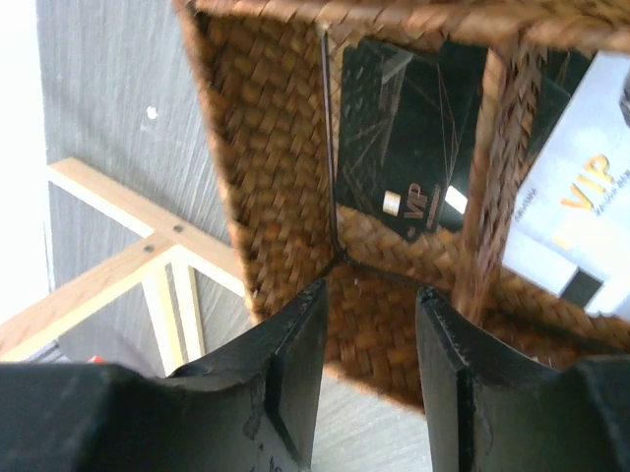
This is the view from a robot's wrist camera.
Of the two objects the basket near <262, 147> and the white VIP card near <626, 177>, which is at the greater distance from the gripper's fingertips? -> the white VIP card
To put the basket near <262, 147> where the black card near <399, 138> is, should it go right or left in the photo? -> right
